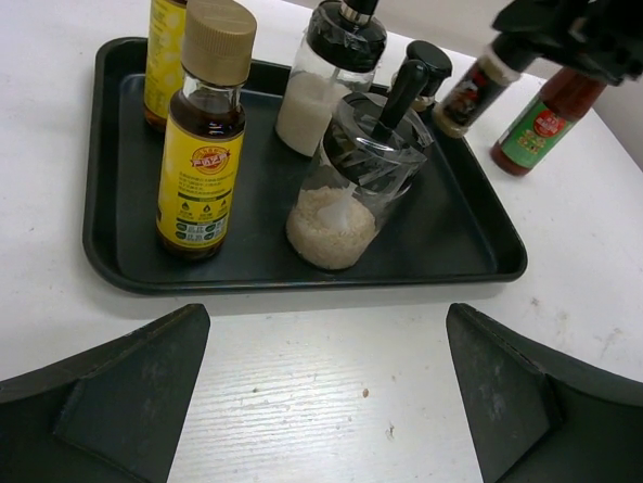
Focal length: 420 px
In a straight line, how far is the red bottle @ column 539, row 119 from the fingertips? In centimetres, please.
~39.8 centimetres.
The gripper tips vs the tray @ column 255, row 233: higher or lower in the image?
Lower.
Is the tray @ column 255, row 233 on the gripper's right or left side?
Left.
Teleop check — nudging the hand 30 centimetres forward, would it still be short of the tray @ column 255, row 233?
No.
